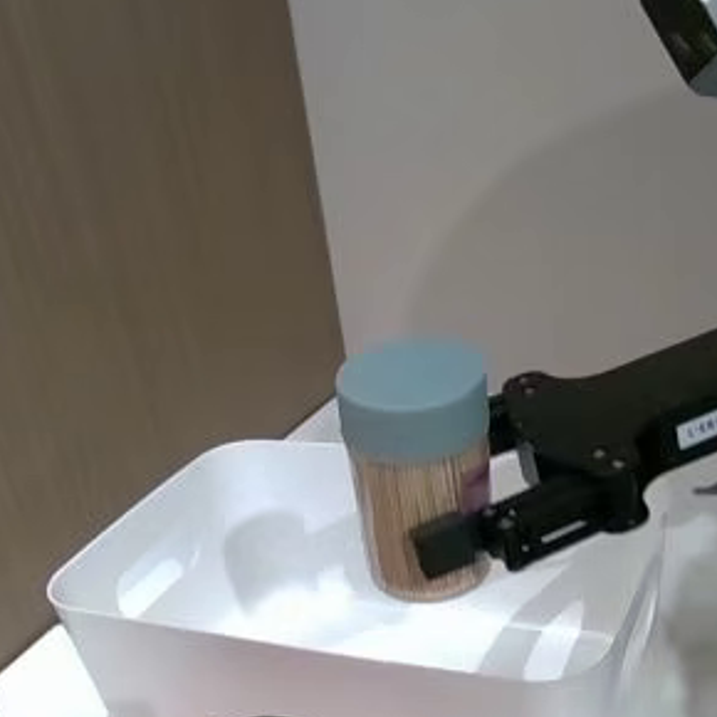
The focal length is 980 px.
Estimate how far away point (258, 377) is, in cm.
86.8
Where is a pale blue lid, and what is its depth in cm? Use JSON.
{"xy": [414, 394], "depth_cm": 33.3}
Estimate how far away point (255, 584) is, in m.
0.663
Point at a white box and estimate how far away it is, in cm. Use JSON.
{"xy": [478, 710], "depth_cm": 41.2}
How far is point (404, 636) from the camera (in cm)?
62.2
